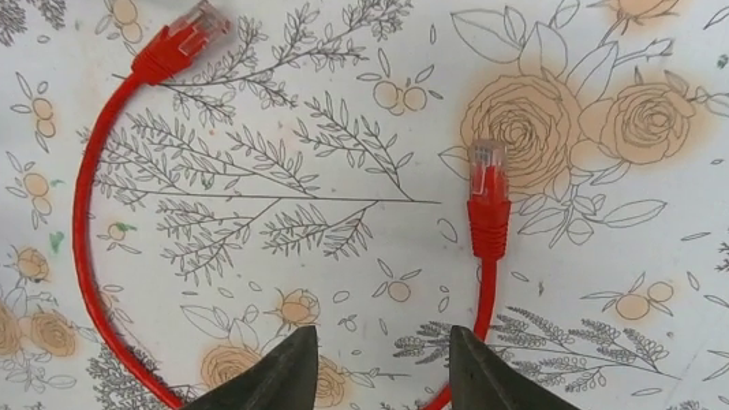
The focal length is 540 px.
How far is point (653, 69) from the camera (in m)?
0.167
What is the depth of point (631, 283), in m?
0.196
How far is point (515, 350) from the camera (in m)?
0.218
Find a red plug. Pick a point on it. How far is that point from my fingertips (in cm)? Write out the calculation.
Where the fingertips would meet: pixel (381, 340), depth ≈ 14.9 cm
Red plug: pixel (182, 40), depth ≈ 19.1 cm
Ahead = object depth − fingertip depth = 19.1 − 14.9 = 4.2 cm
Right of the fingertips ≈ -7.2 cm
Down from the fingertips ≈ -10.2 cm
Straight-line distance = √(ahead² + right² + down²) = √(4.2² + (-7.2)² + (-10.2)²) = 13.2 cm
